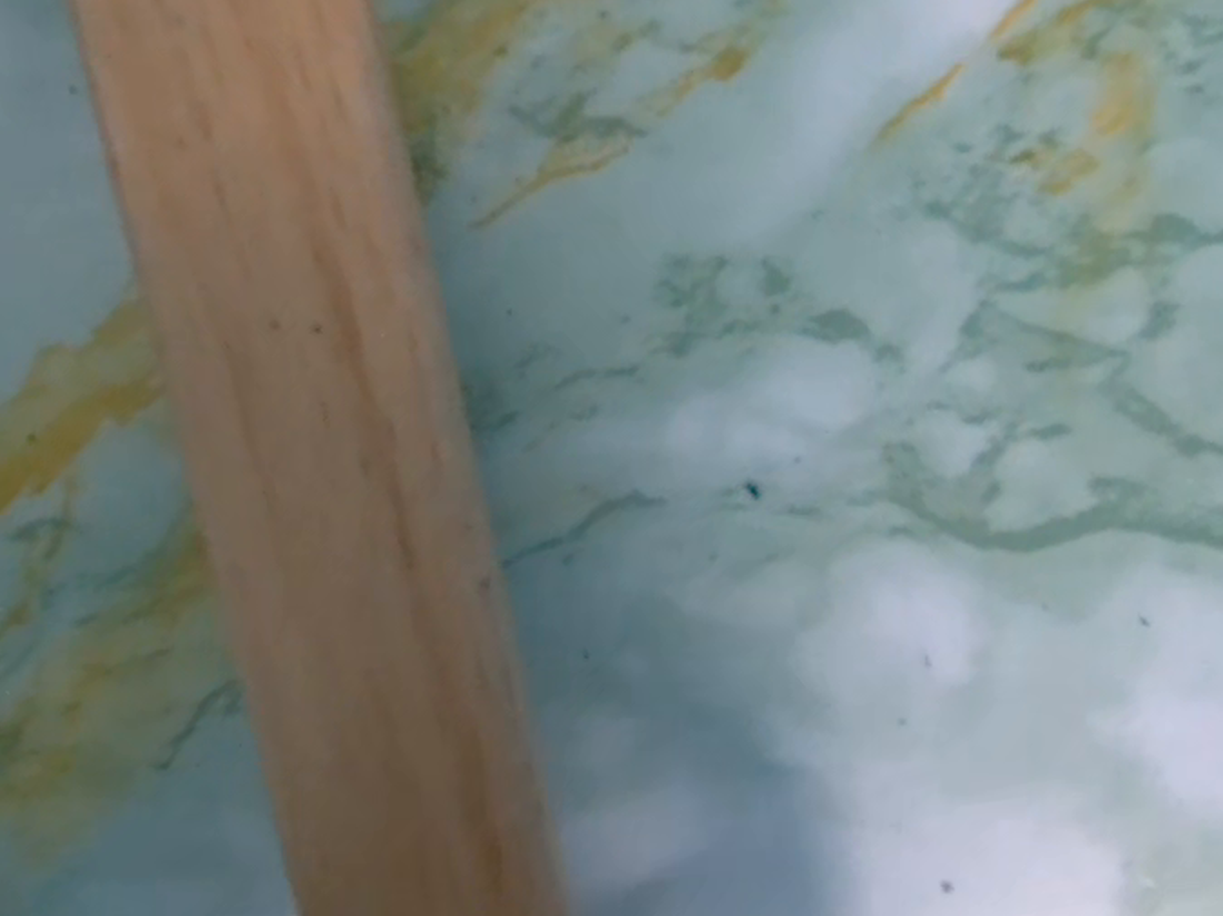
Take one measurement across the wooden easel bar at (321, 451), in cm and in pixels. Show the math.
True span: about 1.9 cm
Edge pixels: (192, 481), (462, 419)
Span in pixels = sqrt((462 - 192)^2 + (481 - 419)^2) = 277 px
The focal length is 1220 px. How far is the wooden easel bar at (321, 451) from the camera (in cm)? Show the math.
Depth = focal length * true span / span in pixels = 1220 * 1.9 / 277 = 8.4 cm
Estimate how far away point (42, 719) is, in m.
0.10
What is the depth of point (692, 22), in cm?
10.2
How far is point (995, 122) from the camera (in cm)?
10.3
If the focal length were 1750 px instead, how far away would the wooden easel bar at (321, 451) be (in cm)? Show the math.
Depth = focal length * true span / span in pixels = 1750 * 1.9 / 277 = 12.0 cm
